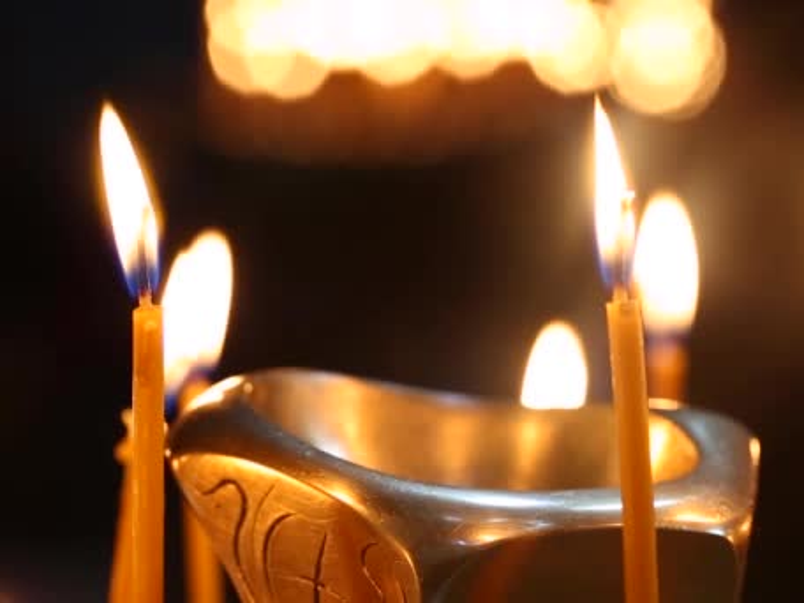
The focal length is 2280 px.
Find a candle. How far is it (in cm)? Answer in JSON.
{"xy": [667, 291], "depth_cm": 52.4}
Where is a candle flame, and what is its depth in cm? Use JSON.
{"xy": [129, 205], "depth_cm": 36.6}
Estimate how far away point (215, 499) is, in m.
0.36
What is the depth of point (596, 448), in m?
0.40
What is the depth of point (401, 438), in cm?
40.4
